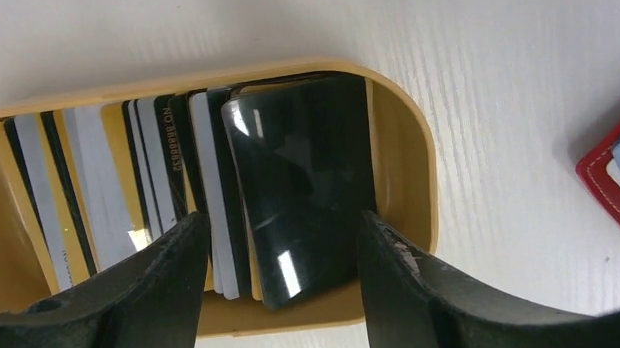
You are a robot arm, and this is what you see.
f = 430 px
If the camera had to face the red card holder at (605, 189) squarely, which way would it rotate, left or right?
Right.
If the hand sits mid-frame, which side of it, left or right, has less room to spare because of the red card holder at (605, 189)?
Right.
